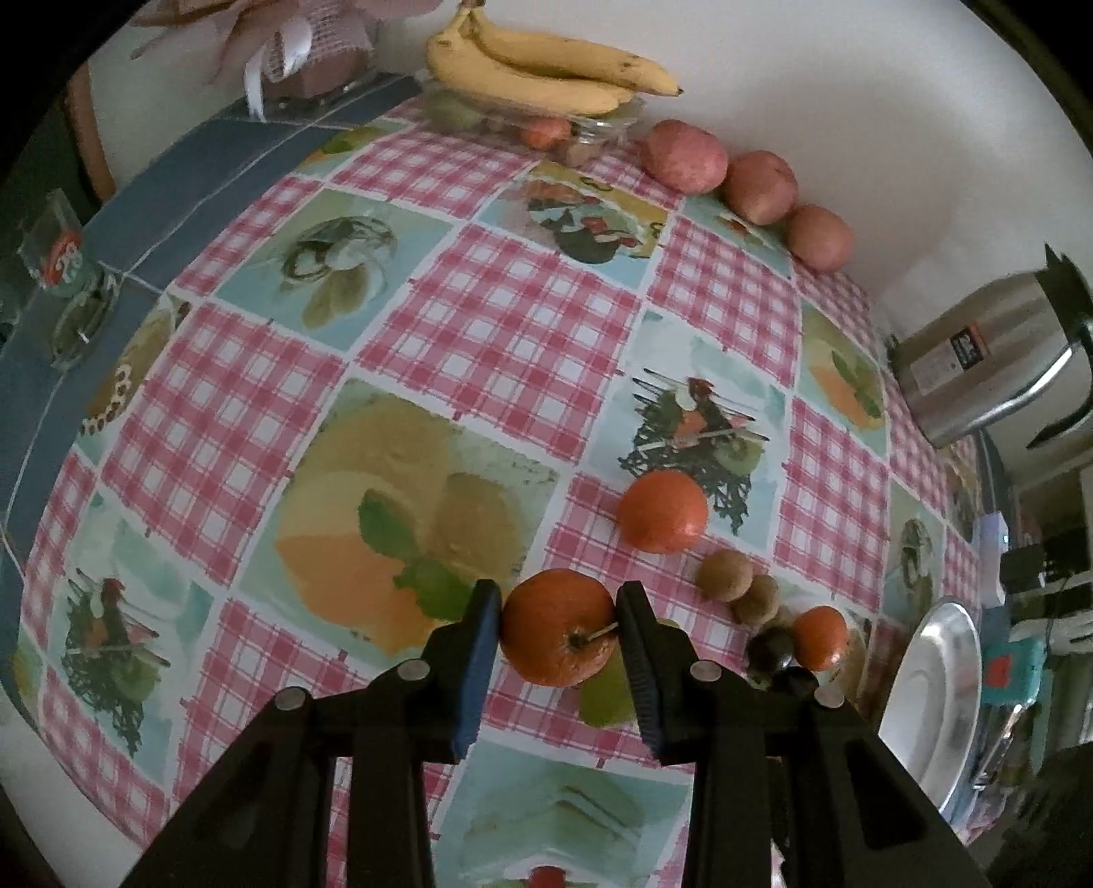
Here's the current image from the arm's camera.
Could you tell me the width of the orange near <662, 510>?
Around 3.9 centimeters, I'd say.
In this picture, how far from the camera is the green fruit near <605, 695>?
Depth: 14.3 centimeters.
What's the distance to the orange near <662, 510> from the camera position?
Its depth is about 16.6 centimeters.
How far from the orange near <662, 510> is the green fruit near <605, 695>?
That's roughly 7.6 centimeters.
